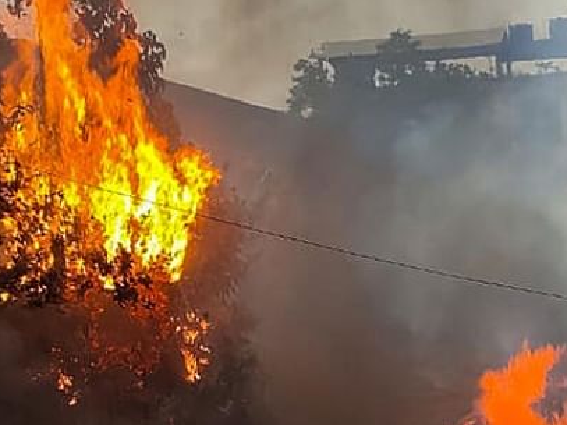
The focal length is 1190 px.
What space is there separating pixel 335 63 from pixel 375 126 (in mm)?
1615

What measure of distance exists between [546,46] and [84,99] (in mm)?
15837

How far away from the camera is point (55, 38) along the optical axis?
16842 millimetres

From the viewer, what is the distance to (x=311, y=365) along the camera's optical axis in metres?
19.8

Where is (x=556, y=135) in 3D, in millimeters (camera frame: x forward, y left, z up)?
(26984, -6250, 1797)

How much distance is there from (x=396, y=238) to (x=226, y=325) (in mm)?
5786

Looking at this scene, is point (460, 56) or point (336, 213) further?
point (460, 56)

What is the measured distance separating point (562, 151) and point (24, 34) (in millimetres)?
13684

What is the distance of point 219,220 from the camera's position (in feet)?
58.5

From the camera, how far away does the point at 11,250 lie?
635 inches

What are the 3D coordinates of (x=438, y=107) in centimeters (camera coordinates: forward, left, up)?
(2664, -345, 234)

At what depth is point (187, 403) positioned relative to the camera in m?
16.8

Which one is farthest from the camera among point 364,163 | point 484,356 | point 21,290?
point 364,163

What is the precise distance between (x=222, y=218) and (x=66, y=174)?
8.04ft

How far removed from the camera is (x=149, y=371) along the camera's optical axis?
16.8 meters

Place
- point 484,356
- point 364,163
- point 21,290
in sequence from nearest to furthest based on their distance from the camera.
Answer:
point 21,290 → point 484,356 → point 364,163

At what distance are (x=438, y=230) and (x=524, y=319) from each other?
272cm

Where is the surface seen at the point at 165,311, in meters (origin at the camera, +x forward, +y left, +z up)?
(17.20, 1.64, -1.41)

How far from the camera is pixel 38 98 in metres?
16.5

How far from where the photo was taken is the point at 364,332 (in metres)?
20.9

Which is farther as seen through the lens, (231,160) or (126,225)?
(231,160)

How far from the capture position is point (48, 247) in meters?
16.4

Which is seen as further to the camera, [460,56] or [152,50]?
[460,56]
